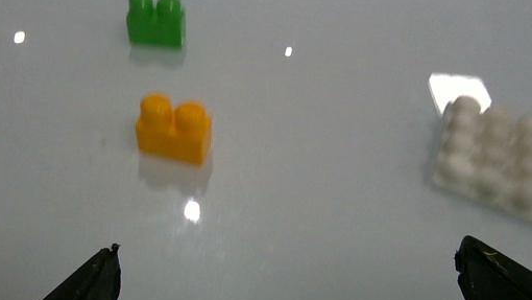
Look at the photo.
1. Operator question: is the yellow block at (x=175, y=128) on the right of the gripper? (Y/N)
N
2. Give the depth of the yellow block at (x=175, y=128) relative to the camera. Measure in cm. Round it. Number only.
37
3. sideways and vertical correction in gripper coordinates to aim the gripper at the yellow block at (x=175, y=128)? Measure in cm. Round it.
left: 7 / down: 10
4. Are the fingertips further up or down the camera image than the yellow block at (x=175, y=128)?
down
